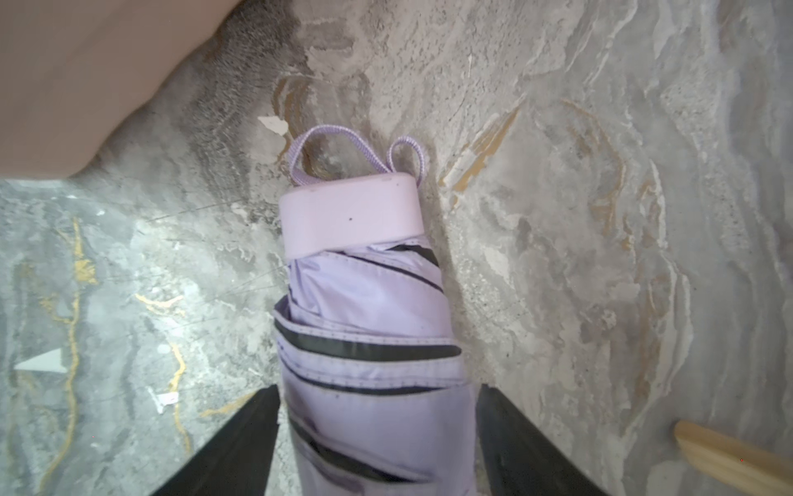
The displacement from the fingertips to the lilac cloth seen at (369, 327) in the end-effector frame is 5 millimetres to the left, 21 millimetres up and 11 millimetres forward.
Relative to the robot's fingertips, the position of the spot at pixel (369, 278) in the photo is higher.
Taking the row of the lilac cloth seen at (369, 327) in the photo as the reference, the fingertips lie below it.
